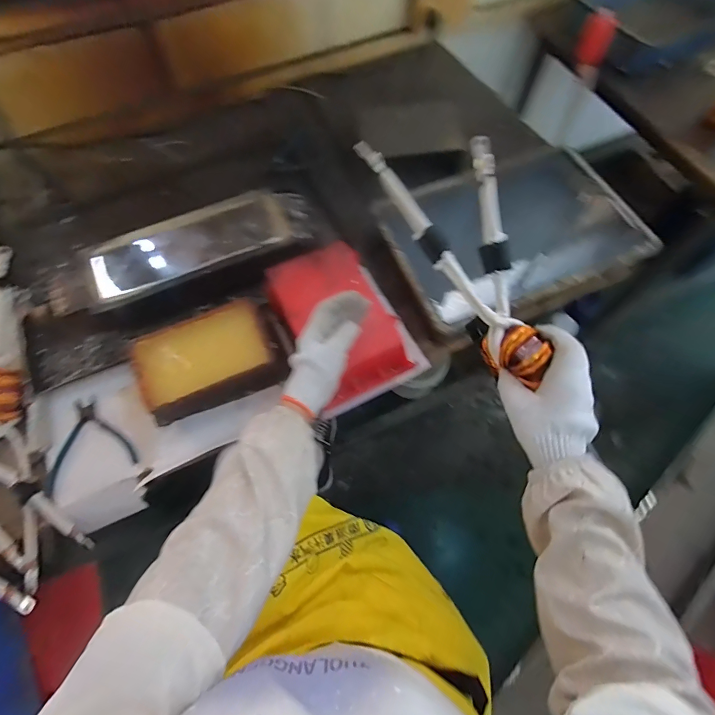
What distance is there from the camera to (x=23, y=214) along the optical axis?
0.804 meters

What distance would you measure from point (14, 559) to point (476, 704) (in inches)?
26.12

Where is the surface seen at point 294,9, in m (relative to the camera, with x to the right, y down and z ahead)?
(-0.145, -0.803, 0.909)

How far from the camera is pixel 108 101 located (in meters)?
0.888

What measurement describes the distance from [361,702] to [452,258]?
365mm

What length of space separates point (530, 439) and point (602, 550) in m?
0.104

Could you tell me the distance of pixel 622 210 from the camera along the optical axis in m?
0.703

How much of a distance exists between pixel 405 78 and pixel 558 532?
3.689ft

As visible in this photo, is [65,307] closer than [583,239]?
Yes

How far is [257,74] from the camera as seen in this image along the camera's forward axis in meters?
0.972

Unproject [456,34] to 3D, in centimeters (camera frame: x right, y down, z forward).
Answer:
(26.3, -86.2, 105.1)

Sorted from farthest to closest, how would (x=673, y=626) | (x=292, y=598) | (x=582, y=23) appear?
1. (x=582, y=23)
2. (x=292, y=598)
3. (x=673, y=626)

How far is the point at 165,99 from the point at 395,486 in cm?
125.6

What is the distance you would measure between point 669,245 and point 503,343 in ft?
3.634

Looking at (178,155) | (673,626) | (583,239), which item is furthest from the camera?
(178,155)

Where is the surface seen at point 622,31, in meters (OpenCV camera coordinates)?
(0.638, -0.784, 0.946)

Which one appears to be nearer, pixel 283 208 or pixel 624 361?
pixel 283 208

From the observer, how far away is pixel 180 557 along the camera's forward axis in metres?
0.329

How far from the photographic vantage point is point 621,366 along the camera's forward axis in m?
1.605

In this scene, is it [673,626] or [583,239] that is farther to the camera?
[583,239]

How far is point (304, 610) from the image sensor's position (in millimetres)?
470

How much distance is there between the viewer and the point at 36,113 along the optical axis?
0.846m

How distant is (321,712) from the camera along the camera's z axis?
244 mm
